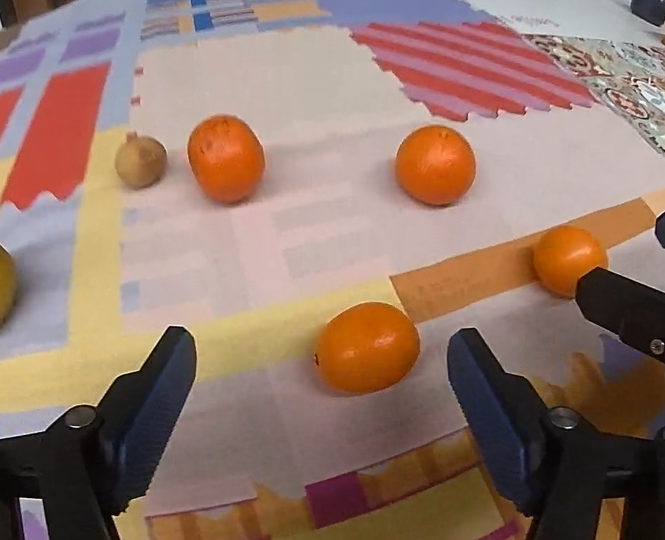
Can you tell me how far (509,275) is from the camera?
182mm

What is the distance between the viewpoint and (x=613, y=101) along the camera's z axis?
305 mm

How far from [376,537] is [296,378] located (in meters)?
0.064

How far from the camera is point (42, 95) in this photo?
0.264 m

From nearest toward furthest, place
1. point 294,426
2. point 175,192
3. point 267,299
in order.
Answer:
point 294,426
point 267,299
point 175,192

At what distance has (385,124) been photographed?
247 mm

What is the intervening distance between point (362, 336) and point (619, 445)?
0.276 ft

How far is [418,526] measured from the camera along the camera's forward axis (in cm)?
11.9

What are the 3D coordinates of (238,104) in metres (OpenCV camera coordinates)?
(-0.060, -0.106, 0.253)

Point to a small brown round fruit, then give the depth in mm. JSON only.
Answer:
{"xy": [140, 160], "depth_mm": 188}

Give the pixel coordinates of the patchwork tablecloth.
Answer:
[256,115]

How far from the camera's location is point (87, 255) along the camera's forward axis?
174mm

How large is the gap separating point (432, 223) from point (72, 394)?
0.575ft

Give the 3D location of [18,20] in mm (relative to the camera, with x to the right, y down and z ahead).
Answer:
(-926, -703, 818)

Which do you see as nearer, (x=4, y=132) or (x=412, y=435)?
(x=412, y=435)

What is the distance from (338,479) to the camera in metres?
0.129

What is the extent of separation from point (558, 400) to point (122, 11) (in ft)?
1.764

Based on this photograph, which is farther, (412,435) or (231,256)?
(231,256)

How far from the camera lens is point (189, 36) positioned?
0.324m
